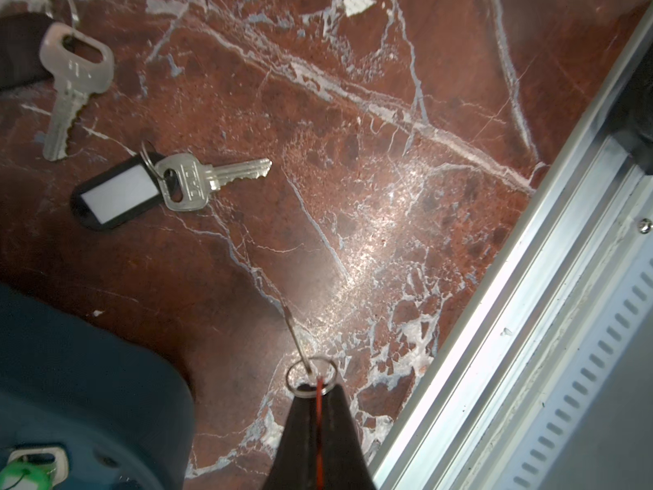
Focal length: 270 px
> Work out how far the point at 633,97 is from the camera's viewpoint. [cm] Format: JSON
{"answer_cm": 17.3}
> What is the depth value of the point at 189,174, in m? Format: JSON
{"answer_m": 0.130}
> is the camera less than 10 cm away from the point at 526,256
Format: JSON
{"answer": false}
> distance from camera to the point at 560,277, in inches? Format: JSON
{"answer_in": 7.5}
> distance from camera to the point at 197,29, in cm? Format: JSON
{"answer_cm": 12.6}
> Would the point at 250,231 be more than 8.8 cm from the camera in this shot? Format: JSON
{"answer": true}
